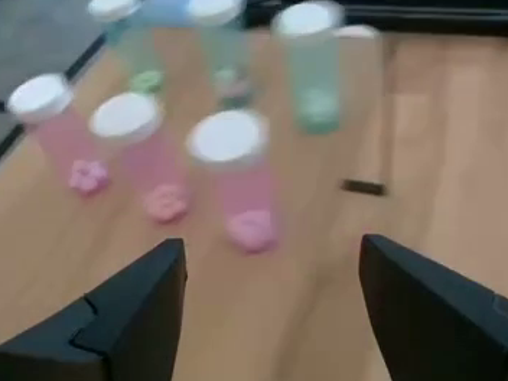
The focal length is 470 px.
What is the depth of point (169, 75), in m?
0.306
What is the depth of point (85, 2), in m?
2.640
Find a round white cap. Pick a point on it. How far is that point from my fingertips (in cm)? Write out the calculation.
Where the fingertips would meet: at (271, 258), depth ≈ 11.0 cm
Round white cap: at (215, 6), depth ≈ 23.3 cm
Forward = object depth − fingertip depth = 23.3 − 11.0 = 12.3 cm
Right of the fingertips ≈ -1.7 cm
Down from the fingertips ≈ -10.4 cm
Straight-line distance = √(forward² + right² + down²) = √(12.3² + (-1.7)² + (-10.4)²) = 16.2 cm
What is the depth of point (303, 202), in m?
0.217
